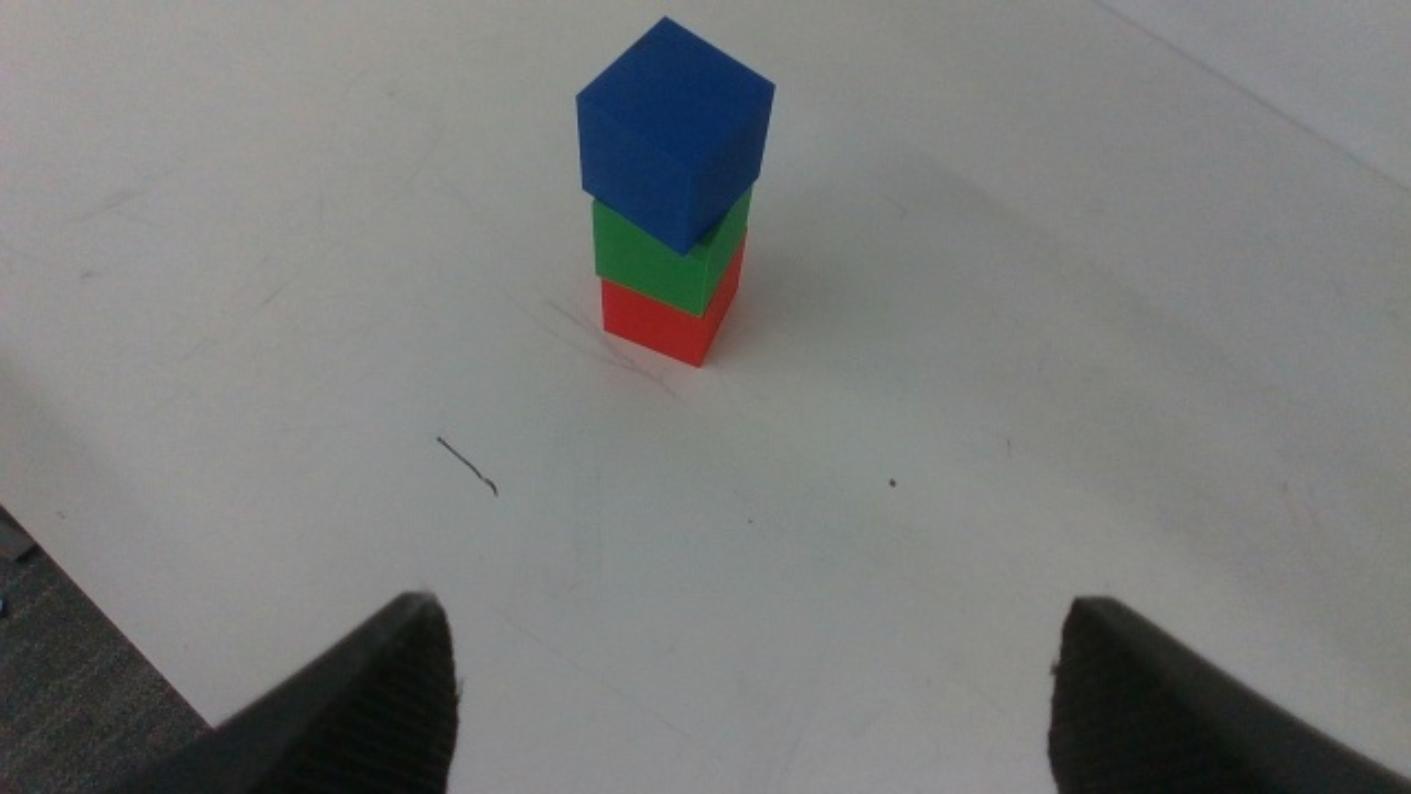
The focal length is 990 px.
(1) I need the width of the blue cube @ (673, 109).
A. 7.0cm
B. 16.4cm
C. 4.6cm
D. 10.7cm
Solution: A
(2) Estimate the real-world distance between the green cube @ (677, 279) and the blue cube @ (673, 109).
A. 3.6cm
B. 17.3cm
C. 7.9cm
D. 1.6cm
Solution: C
